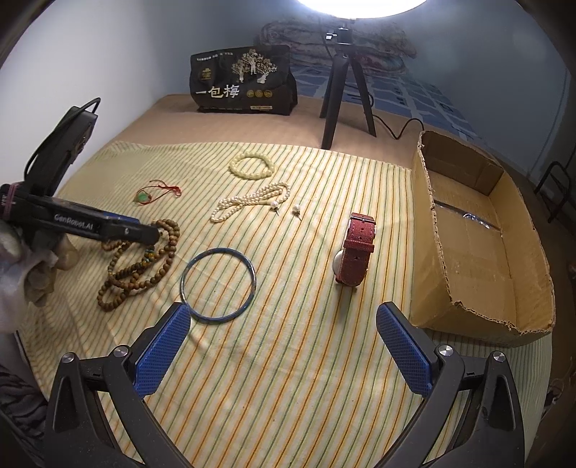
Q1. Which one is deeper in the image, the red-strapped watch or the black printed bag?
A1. black printed bag

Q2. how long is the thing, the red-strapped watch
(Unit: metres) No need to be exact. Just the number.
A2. 0.05

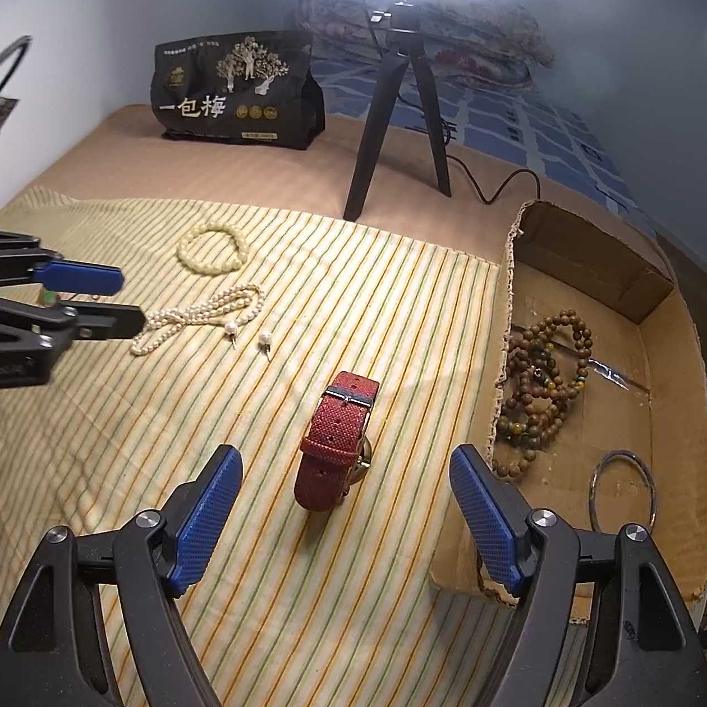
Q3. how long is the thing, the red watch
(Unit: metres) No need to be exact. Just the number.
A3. 0.06

